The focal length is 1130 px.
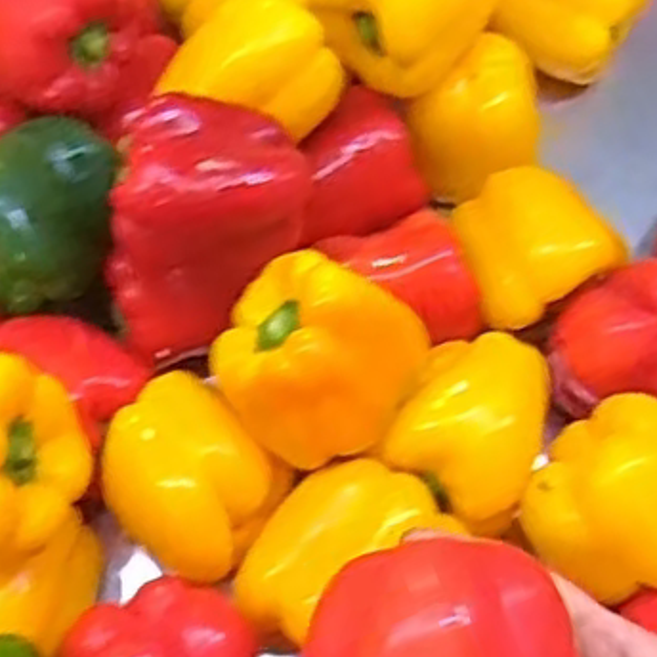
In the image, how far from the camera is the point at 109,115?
1.944 feet

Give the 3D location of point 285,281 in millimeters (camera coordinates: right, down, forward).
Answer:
(-20, -22, 529)

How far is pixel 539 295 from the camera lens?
0.589 meters

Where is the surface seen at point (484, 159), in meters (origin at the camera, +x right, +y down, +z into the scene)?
(0.084, -0.091, 0.610)

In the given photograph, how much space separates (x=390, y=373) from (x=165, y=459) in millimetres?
113

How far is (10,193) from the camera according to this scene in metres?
0.537

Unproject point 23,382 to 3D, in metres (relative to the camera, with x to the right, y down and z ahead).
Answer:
(-0.133, 0.024, 0.490)

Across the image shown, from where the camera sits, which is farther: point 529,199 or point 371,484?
point 529,199

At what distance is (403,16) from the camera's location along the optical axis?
56.2 cm

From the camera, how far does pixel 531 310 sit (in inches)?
23.31

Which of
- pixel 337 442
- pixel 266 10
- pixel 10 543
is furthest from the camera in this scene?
pixel 266 10

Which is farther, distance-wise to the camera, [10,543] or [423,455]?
[423,455]

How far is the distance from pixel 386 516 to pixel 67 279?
19.3 cm

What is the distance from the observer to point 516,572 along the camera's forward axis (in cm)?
31.7

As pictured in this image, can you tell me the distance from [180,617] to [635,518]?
20.9 cm

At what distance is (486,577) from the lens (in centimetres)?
30.8

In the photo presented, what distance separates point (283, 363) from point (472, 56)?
0.734ft

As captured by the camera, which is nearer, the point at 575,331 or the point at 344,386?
the point at 344,386

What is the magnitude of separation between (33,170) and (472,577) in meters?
0.333

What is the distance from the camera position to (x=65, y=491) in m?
0.502

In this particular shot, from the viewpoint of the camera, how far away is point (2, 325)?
0.554 m

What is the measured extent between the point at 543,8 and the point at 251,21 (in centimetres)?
18.0

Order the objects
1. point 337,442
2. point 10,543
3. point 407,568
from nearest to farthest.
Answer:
point 407,568 < point 10,543 < point 337,442
